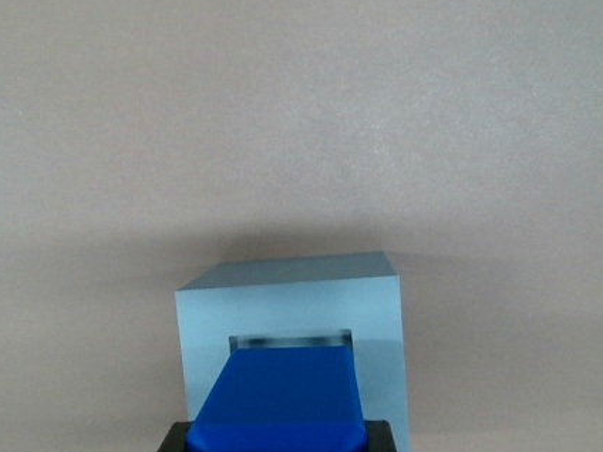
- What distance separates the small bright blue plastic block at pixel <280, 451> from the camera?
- The camera is 13.5 centimetres from the small bright blue plastic block at pixel <280, 451>.
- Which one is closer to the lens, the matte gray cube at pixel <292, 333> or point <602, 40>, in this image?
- The matte gray cube at pixel <292, 333> is closest.
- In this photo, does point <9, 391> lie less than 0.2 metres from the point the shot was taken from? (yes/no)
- No
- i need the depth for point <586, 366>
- It's 29.0 centimetres away.
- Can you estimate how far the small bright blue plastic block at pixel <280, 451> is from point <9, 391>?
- Roughly 24.4 centimetres.
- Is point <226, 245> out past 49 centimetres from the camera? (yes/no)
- No
